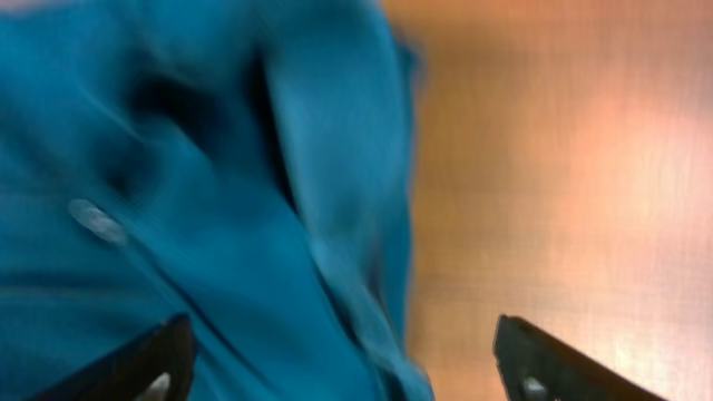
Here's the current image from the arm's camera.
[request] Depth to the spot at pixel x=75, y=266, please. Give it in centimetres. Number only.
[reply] 20.2
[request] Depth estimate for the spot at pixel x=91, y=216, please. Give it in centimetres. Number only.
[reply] 19.7
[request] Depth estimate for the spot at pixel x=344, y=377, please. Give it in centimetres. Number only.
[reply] 19.7
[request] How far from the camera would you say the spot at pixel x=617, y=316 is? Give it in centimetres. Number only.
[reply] 17.9
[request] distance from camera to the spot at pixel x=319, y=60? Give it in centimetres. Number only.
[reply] 16.8
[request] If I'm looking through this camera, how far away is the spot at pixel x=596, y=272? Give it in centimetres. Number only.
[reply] 17.6
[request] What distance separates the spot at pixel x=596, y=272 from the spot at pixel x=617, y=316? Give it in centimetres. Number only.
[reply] 2.6
